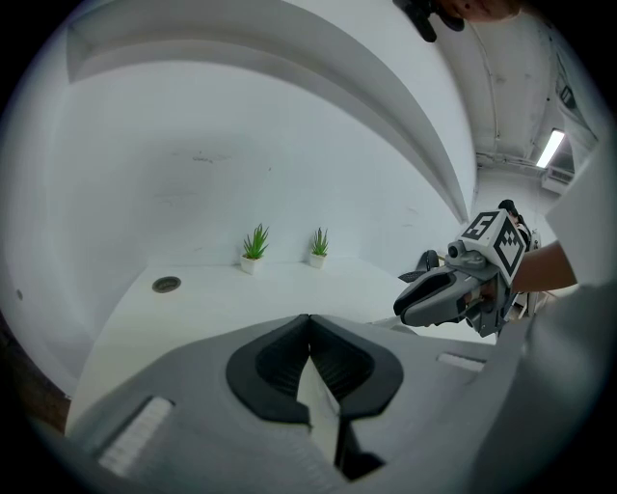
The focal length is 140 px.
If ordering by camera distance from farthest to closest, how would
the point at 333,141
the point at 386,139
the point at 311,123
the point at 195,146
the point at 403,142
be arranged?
the point at 403,142
the point at 386,139
the point at 333,141
the point at 311,123
the point at 195,146

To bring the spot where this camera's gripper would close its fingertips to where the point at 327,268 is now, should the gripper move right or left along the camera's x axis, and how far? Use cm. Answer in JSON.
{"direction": "right", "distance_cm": 5.6}

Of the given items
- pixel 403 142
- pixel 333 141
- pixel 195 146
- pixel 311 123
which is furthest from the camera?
pixel 403 142

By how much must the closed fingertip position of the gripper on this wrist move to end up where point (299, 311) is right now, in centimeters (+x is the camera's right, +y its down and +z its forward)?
(-2.8, 8.5, 17.6)

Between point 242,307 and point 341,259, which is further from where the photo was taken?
point 341,259

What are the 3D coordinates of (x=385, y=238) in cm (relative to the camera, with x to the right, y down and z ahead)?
(42.3, -3.3, 75.7)

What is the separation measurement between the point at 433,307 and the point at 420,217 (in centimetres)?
113.5

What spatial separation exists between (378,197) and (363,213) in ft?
0.398

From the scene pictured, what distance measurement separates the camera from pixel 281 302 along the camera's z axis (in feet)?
0.988

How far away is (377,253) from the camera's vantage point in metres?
0.759

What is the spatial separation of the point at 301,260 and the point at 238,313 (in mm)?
302

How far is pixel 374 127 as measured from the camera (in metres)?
0.496

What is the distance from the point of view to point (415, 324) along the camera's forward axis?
13.5 cm

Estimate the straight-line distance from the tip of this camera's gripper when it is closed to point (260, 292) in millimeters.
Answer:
245

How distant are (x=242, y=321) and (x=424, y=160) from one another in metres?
1.304

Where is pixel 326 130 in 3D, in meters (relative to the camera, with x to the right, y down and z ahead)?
(0.057, -0.378, 0.409)

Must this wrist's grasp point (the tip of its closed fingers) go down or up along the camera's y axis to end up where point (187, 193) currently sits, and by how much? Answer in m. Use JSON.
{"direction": "up", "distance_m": 0.181}

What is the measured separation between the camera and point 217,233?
1.171 ft

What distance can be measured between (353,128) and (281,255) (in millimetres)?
540

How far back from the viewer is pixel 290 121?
349 mm

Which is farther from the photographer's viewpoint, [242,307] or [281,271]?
[281,271]

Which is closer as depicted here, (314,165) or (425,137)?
(314,165)

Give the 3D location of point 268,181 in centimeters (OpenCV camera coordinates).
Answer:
(-11.4, -17.7, 38.3)

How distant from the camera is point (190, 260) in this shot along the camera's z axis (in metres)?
0.338

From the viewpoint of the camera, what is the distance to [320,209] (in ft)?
1.619

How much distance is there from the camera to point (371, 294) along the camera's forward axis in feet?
1.276

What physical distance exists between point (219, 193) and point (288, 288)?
11.97 inches
